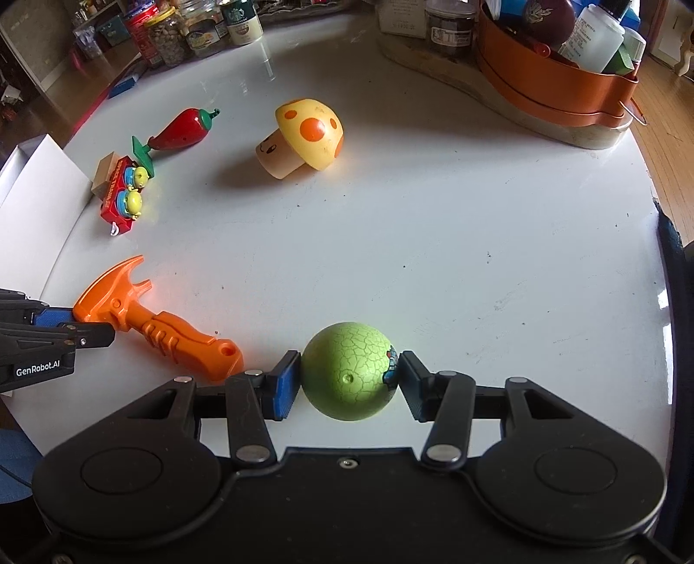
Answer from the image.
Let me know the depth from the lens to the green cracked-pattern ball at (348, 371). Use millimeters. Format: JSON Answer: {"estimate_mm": 114}
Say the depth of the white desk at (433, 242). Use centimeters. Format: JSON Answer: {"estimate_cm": 23.5}
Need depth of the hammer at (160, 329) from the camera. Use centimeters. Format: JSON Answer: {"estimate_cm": 19.4}
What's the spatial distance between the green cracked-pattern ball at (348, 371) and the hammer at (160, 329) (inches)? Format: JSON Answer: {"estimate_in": 6.0}
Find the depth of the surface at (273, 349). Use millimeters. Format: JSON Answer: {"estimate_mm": 219}
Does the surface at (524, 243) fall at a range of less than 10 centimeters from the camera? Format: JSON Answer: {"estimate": false}
